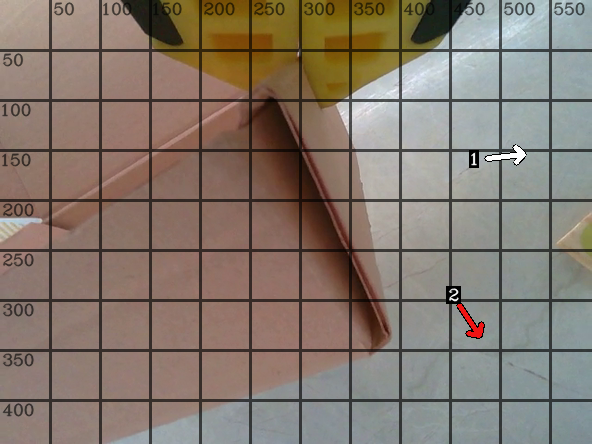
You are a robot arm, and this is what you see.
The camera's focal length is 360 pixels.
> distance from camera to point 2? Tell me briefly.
About 20.1 cm from the camera.
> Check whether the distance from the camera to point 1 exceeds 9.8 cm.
Yes.
